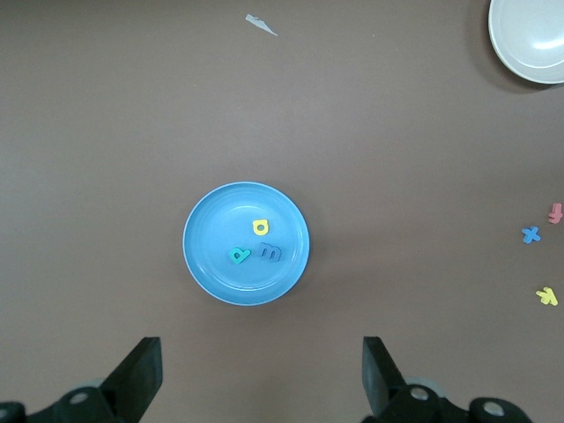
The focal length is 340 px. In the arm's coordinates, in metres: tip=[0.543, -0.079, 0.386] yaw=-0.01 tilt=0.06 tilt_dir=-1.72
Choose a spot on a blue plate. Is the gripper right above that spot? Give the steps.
Blue plate: at (245, 259)
Spot straight below the gripper: (280, 218)
Offset right in the picture: about -0.058 m
Offset up in the picture: about -0.066 m
Picture right, in the arm's axes = (cos(yaw), sin(yaw)) = (cos(-0.01), sin(-0.01)) = (1.000, -0.010)
Picture up, in the arm's axes = (-sin(yaw), cos(yaw)) = (0.010, 1.000)
Move = offset right * picture right + offset up * picture up = -0.058 * (1.000, -0.010) + (-0.066) * (0.010, 1.000) = (-0.059, -0.065) m
New position = tip + move = (0.543, -0.079) + (-0.059, -0.065) = (0.484, -0.144) m
Distance to move = sqrt((-0.059)^2 + (-0.065)^2) = 0.088 m
Lined up (within 0.02 m)? 0.088 >= 0.02, so no
